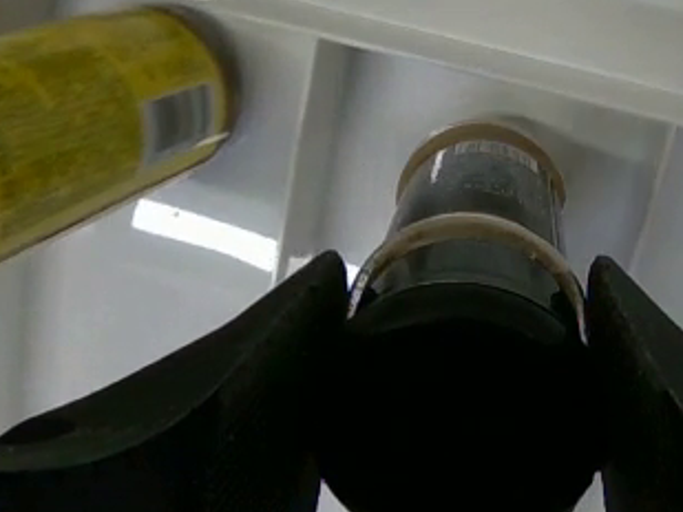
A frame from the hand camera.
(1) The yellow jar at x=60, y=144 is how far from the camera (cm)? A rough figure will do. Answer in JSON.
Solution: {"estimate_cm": 16}
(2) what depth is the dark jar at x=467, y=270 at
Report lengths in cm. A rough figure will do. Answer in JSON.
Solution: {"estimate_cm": 12}
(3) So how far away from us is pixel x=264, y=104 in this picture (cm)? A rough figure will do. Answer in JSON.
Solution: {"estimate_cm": 23}
